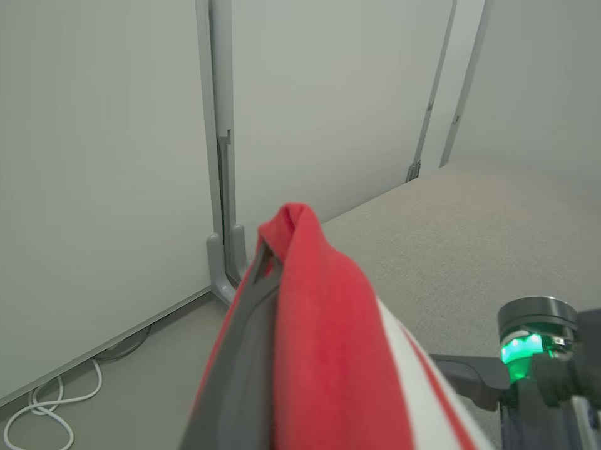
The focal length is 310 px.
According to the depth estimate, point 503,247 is 57 cm from the camera.
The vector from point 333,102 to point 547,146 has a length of 85 cm.
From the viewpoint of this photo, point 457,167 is 103 cm away.
